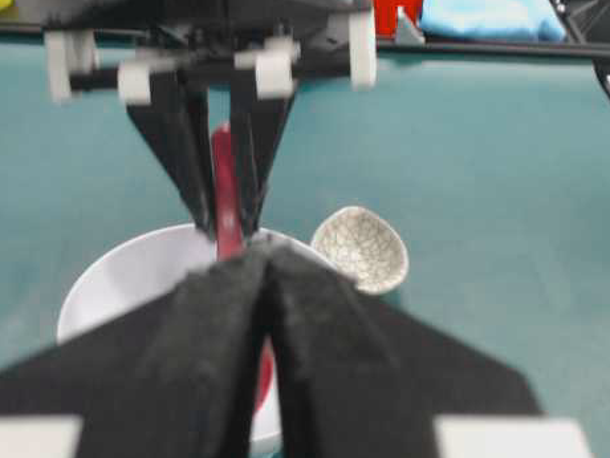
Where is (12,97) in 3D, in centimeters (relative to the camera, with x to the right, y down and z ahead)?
(-25.5, -11.5, 72.5)

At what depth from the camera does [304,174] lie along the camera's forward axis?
66.1 cm

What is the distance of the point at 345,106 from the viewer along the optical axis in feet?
2.467

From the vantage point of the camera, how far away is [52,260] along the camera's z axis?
1.827 feet

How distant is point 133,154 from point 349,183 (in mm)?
173

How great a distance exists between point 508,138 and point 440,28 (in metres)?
0.184

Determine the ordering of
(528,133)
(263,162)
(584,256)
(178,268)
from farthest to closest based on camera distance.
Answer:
(528,133)
(584,256)
(178,268)
(263,162)

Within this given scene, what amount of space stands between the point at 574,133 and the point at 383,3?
0.787 ft

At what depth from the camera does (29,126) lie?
0.688 meters

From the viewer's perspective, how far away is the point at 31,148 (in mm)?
664

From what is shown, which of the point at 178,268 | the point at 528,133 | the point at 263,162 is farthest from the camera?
the point at 528,133

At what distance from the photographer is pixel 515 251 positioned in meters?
0.603

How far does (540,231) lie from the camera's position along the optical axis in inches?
24.52

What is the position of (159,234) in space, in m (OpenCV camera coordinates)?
(-0.081, 0.003, 0.467)

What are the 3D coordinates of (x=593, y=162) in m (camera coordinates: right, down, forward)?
(0.236, -0.054, 0.704)

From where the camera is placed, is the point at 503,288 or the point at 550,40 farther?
the point at 550,40

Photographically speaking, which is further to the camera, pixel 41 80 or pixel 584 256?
pixel 41 80

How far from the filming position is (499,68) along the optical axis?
0.831 metres

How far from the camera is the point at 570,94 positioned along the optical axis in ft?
2.614

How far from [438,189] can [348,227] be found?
0.362 feet

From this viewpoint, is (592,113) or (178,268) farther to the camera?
(592,113)

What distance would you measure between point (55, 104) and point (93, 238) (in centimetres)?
19.4

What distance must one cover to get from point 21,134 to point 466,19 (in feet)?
1.497
